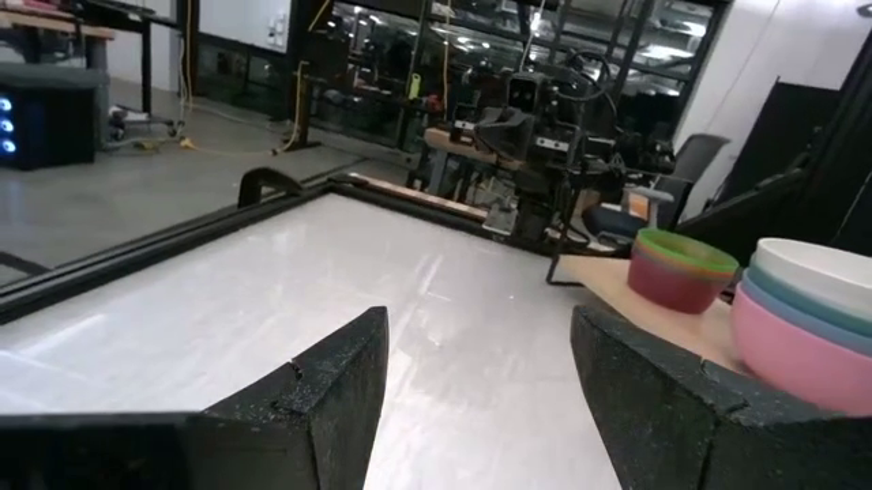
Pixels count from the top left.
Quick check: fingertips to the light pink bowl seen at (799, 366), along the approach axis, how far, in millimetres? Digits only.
216
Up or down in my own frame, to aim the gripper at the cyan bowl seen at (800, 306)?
down
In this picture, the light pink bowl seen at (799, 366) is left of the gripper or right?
right
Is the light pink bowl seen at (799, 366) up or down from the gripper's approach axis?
down
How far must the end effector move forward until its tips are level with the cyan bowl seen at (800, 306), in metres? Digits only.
0.23
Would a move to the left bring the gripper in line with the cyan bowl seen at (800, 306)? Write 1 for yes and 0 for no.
0
